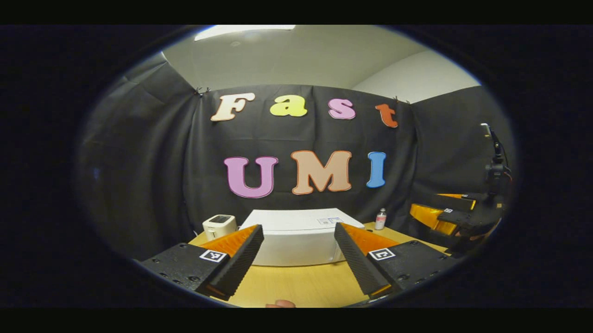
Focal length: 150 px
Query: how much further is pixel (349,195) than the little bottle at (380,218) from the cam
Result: about 15.4 centimeters
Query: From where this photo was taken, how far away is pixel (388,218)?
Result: about 72.9 centimeters
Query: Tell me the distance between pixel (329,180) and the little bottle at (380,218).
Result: about 38.3 centimeters
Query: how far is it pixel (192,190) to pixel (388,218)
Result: about 122.1 centimeters
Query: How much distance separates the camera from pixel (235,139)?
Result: about 77.5 centimeters
